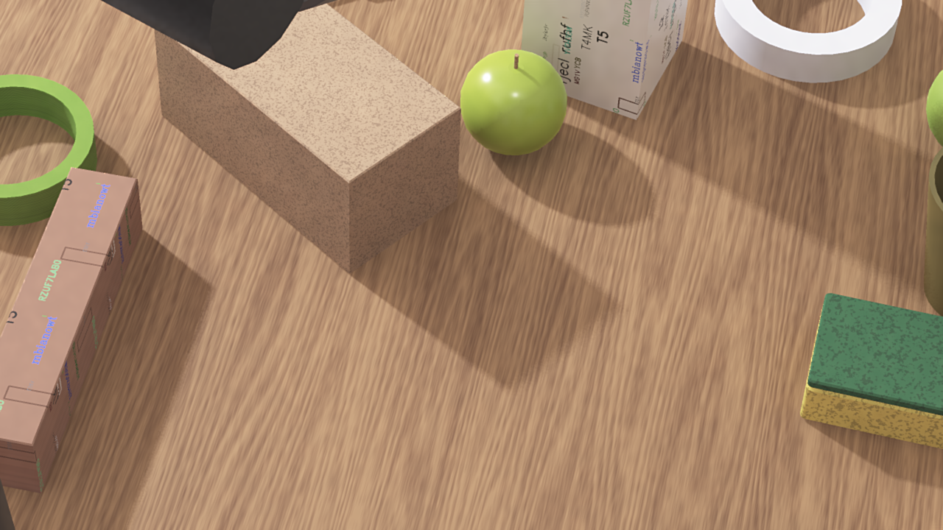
Prompt: Is the point at (921, 396) less than 0.57 m from the camera?
Response: no

Prompt: How far is the box @ (322, 132) from me, looking through this camera?
Response: 1.35 m

Prompt: distance the point at (921, 396) and the box @ (322, 132)
Response: 0.35 m

Prompt: Give me the depth of the point at (570, 311).
Response: 1.37 m

Prompt: What distance is the point at (202, 147) from the camera at?
Response: 1.44 m

